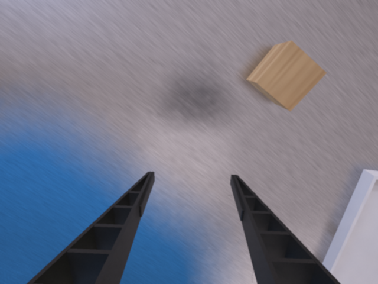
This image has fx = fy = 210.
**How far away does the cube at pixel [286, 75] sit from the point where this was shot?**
That's 15.2 centimeters.

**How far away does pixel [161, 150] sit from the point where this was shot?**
That's 21.2 centimeters.

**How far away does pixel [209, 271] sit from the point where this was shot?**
That's 26.5 centimeters.

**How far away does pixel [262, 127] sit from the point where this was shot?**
That's 20.1 centimeters.

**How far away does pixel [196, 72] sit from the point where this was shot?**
That's 18.6 centimeters.

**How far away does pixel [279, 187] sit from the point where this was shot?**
That's 22.1 centimeters.

